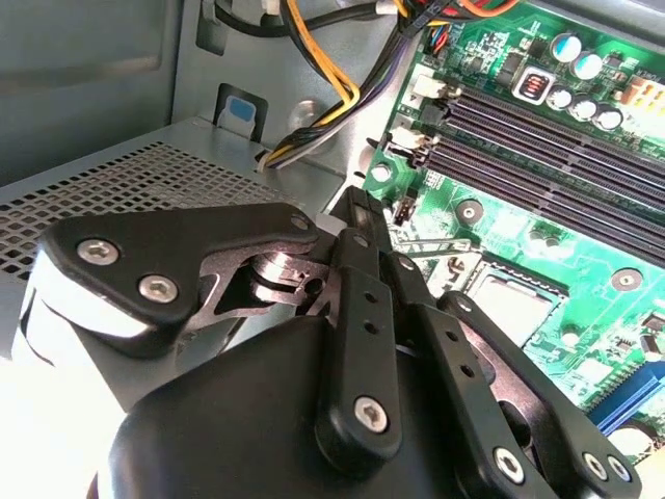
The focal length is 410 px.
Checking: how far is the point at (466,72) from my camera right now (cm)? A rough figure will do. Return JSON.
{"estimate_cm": 16}
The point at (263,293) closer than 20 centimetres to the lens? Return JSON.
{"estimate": true}
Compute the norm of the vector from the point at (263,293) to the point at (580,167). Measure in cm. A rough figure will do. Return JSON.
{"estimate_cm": 13}
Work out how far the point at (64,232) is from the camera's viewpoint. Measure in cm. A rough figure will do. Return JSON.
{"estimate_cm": 7}
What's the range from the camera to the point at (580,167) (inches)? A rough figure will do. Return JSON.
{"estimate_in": 6}
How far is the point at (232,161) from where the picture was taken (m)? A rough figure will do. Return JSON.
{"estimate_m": 0.18}
